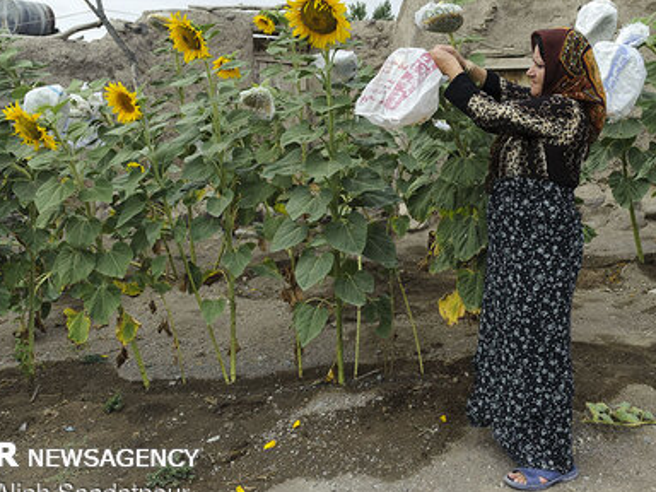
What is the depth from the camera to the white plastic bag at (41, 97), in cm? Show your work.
Opposite edges: (21, 106), (64, 89)
Actual size across the line of sight: about 17.3 cm
Size in the image = sqrt((64 - 21)^2 + (106 - 89)^2) = 46 px
Focal length: about 680 px
Depth = focal length * actual size / size in the image = 680 * 17.3 / 46 = 255.7 cm
